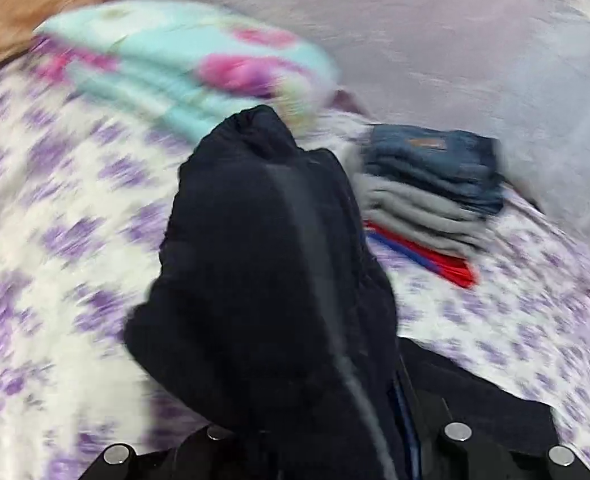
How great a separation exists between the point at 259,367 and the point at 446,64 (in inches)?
30.69

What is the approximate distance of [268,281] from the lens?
0.248 feet

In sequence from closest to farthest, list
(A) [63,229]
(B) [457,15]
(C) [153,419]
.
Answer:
(C) [153,419]
(A) [63,229]
(B) [457,15]

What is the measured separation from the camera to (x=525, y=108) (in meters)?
0.630

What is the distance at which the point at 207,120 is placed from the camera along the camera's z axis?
1.240 feet

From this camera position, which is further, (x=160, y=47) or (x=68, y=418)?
(x=160, y=47)

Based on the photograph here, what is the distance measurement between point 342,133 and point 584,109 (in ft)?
2.010

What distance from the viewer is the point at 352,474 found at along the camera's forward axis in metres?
0.061

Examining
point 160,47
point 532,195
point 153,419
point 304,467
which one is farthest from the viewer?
point 532,195

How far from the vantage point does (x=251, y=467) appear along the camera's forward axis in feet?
0.226

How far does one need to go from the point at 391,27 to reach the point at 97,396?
0.771 metres

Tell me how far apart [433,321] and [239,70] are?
0.361m

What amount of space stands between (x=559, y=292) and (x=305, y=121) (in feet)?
2.492

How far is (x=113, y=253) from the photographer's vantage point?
0.741 feet

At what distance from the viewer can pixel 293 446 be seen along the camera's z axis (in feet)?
0.221

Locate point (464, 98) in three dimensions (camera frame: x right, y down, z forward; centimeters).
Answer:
(36.4, -32.8, 66.7)

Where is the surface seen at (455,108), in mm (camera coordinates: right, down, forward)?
(347, -304, 683)

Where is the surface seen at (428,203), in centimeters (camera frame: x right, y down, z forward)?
(17.2, -5.0, 42.8)

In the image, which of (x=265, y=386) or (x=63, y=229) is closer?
(x=265, y=386)

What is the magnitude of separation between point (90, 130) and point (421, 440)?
38.0 cm

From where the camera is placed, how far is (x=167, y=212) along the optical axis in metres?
0.283

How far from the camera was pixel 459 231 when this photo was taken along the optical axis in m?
0.447

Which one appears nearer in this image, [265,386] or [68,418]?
[265,386]
